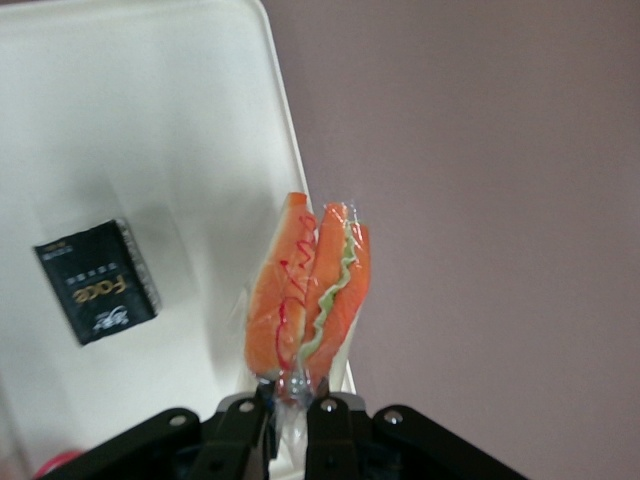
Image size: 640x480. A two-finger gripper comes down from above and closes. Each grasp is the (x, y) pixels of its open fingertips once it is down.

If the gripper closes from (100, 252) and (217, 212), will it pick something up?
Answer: No

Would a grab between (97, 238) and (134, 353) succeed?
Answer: No

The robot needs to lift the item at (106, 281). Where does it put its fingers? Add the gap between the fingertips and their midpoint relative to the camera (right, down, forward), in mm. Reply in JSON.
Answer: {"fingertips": [[72, 223], [141, 331]], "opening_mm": 90, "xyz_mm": [-154, 27, 273]}

